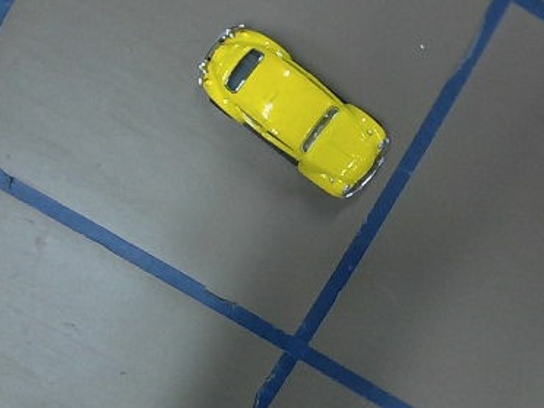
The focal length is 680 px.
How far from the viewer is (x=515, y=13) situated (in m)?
0.381

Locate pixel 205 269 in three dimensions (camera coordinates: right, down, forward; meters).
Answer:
(-0.039, 0.038, 0.397)

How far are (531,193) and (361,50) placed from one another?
0.426ft

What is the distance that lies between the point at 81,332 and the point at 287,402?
0.422 feet

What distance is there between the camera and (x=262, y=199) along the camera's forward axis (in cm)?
39.3

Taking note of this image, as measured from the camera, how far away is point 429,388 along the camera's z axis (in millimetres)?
405

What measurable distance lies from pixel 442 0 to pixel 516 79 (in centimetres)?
6.2

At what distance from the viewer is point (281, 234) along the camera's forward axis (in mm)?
395

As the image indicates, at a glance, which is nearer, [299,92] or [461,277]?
[299,92]

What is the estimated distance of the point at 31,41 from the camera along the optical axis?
0.381 meters

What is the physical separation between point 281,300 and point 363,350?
5.7 centimetres

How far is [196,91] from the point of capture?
38.6 cm

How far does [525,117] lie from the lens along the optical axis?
38.7cm

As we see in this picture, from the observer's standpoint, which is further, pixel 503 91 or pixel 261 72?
pixel 503 91

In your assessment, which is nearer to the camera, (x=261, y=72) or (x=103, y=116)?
(x=261, y=72)

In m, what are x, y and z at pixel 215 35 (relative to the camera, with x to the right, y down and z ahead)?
(-0.032, -0.095, 0.382)

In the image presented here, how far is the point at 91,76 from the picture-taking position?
38.4 cm

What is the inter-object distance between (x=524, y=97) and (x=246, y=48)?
16.2 centimetres

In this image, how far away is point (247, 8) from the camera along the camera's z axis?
380 millimetres

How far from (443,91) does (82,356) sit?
26.1cm

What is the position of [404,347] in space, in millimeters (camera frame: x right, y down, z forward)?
(79, 85, 402)
